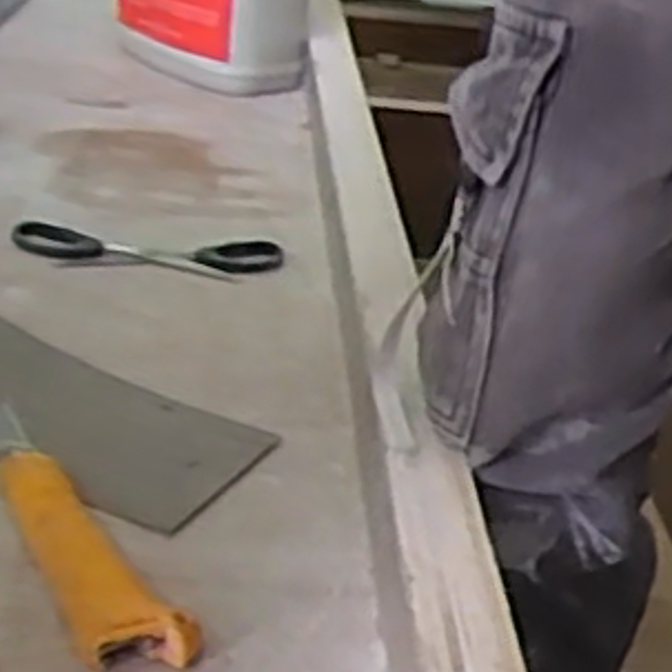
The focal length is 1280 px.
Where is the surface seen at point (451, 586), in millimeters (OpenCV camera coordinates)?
(41, 88, 444)

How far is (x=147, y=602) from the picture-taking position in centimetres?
45.5

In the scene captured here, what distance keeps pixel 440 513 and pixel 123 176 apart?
1.631ft

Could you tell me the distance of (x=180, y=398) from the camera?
0.629 m

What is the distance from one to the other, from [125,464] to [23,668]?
129 mm

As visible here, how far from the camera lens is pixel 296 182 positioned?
925 mm

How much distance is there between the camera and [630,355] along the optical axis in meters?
0.481

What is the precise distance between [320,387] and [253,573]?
15.1cm

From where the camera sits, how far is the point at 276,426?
2.008 feet

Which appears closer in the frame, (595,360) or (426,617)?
(426,617)

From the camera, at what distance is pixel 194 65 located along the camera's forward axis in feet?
3.781

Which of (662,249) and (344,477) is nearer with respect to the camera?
(662,249)

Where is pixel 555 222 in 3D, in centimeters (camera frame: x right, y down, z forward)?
(7.9, -4.0, 46.2)

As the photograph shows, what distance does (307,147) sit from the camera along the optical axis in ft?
3.295

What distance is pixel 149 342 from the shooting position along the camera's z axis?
688 mm

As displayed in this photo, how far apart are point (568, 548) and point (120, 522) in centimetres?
19.1

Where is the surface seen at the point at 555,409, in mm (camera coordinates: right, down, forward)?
(84, 28, 490)

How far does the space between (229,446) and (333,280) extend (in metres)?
0.204

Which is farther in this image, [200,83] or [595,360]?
[200,83]

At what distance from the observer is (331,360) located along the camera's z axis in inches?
26.80

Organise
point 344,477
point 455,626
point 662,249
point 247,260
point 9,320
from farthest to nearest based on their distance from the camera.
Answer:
point 247,260 > point 9,320 > point 344,477 > point 662,249 > point 455,626

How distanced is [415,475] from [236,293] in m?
0.260

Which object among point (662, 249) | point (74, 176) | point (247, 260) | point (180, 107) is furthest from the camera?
point (180, 107)
